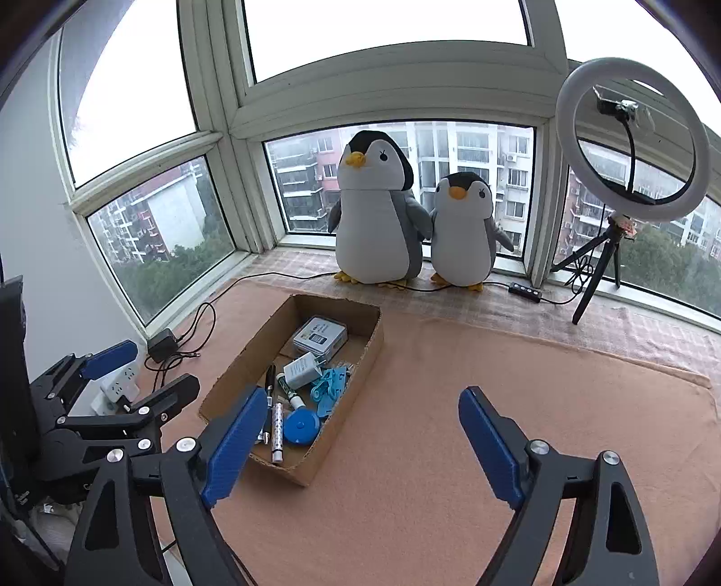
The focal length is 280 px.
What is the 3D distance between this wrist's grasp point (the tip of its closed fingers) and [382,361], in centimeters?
29.0

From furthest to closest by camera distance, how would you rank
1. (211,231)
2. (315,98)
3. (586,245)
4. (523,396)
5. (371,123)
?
(211,231), (371,123), (315,98), (586,245), (523,396)

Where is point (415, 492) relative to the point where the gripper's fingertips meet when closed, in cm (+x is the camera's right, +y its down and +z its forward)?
(5.9, 16.5, 13.3)

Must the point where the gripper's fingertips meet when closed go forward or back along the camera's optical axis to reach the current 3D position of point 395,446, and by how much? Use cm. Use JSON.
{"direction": "forward", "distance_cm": 18.1}

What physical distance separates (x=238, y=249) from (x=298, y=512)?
2.368 feet

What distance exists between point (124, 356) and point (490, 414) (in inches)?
10.44

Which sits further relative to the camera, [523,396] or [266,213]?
[266,213]

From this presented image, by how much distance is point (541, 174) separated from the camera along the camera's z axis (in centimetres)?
37.1

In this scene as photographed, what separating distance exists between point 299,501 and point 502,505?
23.4 cm

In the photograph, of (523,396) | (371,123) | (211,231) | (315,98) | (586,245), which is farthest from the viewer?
(211,231)

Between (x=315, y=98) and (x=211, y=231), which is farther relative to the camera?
(x=211, y=231)

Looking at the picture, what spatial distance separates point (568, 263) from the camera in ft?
1.450

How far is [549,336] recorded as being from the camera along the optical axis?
396 mm

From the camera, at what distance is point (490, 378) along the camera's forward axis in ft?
1.181

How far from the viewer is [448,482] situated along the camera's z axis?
10.38 inches

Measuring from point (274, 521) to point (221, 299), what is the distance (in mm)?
520

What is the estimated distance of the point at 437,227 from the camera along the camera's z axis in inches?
18.58

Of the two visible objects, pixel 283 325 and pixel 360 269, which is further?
pixel 360 269

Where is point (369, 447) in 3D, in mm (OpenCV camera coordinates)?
(10, 166, 313)

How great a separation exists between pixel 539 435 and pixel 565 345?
180 millimetres

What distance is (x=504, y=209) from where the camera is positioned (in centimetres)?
48.5

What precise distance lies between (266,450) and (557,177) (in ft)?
2.015

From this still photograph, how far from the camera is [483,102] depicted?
325 mm

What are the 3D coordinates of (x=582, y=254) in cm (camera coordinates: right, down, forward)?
(42.0, -11.2, 39.9)

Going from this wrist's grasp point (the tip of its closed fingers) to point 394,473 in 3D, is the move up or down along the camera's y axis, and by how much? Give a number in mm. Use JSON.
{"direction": "down", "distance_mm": 151}

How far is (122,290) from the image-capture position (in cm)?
45.5

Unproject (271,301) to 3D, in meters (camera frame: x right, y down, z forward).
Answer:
(-0.195, -0.023, 0.575)
